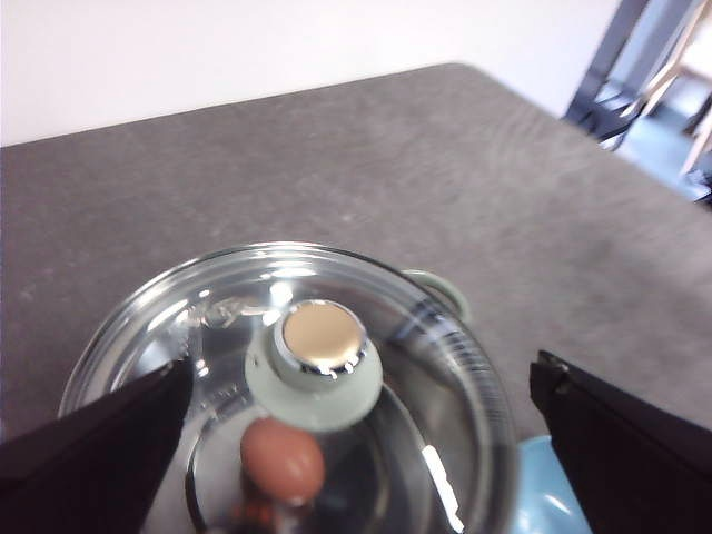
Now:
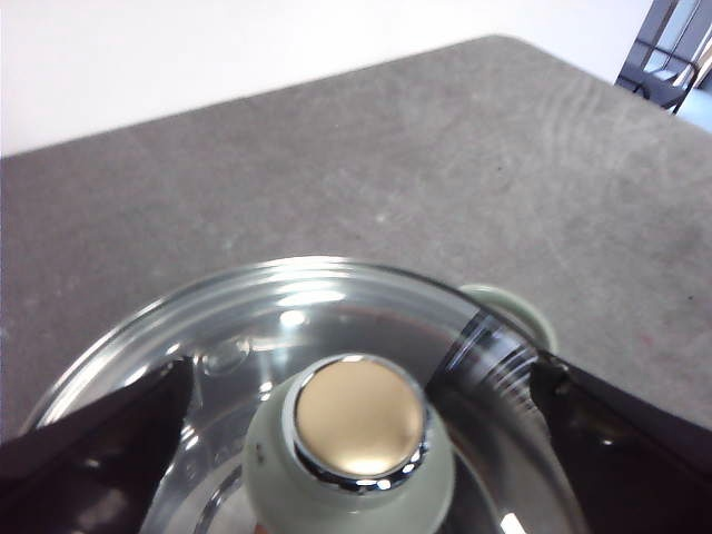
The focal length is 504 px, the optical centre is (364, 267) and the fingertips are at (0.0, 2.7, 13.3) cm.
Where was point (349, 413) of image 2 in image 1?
[316, 332]
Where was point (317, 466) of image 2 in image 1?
[295, 359]
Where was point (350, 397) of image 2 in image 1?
[317, 323]
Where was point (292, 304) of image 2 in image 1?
[275, 276]
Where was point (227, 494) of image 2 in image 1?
[219, 415]
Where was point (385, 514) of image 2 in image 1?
[334, 397]
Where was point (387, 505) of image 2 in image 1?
[334, 392]
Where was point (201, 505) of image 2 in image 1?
[200, 422]
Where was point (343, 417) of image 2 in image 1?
[312, 334]
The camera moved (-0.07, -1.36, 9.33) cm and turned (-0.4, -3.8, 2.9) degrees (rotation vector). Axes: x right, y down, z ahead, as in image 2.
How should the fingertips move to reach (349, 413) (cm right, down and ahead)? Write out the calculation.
Same point in image 1: (316, 332)
Lens distortion: small
With the camera's turn undone = (316, 332) rotated by (0.4, 3.8, -2.9) degrees = (353, 330)
Parallax in y = 330 − 413 = -83 px
Pixels from centre = 330 − 267 = 63 px
Depth = (focal length × move down − pixels from centre × move ahead) / parallax = (504 × (-1.36) − 63 × 9.33) / (-83) = (-685.44 − 587.79) / (-83) = -1273.23 / (-83) = 15.3 cm
Right of the camera = (x − centre x) × depth / focal length = (349 − 364) × 15.3 / 504 = -0.5 cm
Down from the camera = (y − centre y) × depth / focal length = (413 − 267) × 15.3 / 504 = 4.4 cm
From the fingertips = (right, down, depth) − fingertips = (-0.5, 4.4, 15.3) − (0.0, 2.7, 13.3) = (-0.5, 1.7, 2.0) cm
Between the fingers? no
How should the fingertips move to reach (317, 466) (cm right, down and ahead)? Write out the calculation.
Same point in image 1: (295, 359)
Lens distortion: small
With the camera's turn undone = (295, 359) rotated by (0.4, 3.8, -2.9) degrees = (333, 357)
Parallax in y = 357 − 466 = -109 px
Pixels from centre = 357 − 267 = 90 px
Depth = (focal length × move down − pixels from centre × move ahead) / parallax = (504 × (-1.36) − 90 × 9.33) / (-109) = (-685.44 − 839.7) / (-109) = -1525.14 / (-109) = 14.0 cm
Right of the camera = (x − centre x) × depth / focal length = (317 − 364) × 14.0 / 504 = -1.3 cm
Down from the camera = (y − centre y) × depth / focal length = (466 − 267) × 14.0 / 504 = 5.5 cm
From the fingertips = (right, down, depth) − fingertips = (-1.3, 5.5, 14.0) − (0.0, 2.7, 13.3) = (-1.3, 2.8, 0.7) cm
Between the fingers? no
